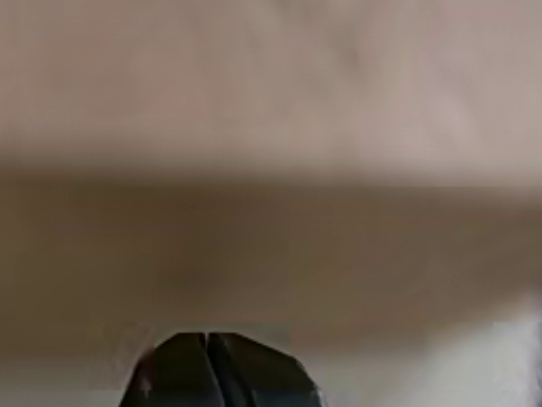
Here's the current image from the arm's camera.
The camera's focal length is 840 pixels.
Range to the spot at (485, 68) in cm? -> 9.6 cm.
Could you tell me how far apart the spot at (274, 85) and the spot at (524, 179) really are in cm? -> 3.0 cm.
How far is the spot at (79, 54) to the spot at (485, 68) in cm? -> 4.6 cm.
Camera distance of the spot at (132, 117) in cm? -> 7.3 cm.
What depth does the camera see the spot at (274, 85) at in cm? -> 8.0 cm.
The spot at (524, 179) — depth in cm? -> 9.3 cm.
